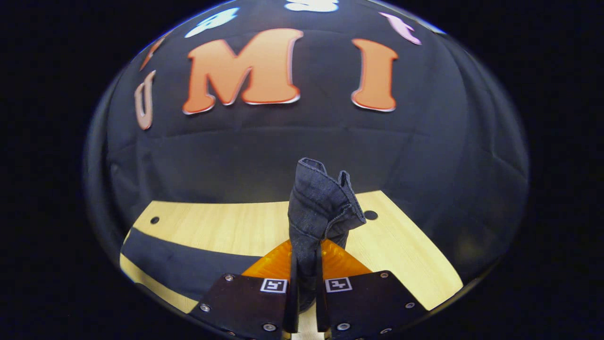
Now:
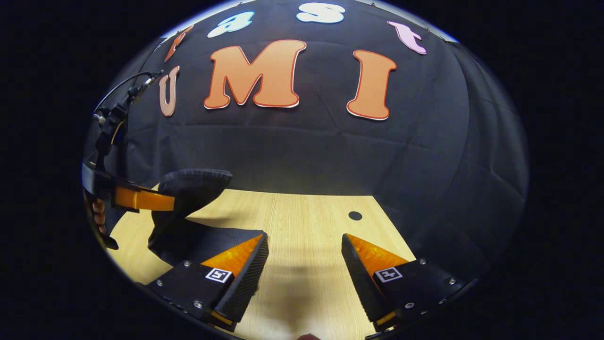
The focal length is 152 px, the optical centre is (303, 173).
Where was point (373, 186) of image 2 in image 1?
[383, 180]
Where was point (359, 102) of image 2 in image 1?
[365, 93]
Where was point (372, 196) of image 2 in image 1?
[380, 190]
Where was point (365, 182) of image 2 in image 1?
[375, 177]
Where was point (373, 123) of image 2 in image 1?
[380, 114]
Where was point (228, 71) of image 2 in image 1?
[209, 67]
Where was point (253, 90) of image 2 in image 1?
[242, 86]
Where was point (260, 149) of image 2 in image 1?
[257, 155]
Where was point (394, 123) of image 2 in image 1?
[400, 114]
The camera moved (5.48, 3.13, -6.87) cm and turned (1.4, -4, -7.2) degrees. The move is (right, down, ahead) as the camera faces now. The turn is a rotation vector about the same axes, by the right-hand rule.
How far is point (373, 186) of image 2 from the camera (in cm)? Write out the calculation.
Same point in image 1: (383, 180)
Lens distortion: too large to triangulate
Estimated depth ≈ 63.9 cm
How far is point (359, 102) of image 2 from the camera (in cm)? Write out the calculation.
Same point in image 1: (365, 93)
Lens distortion: too large to triangulate
Estimated depth ≈ 42.9 cm
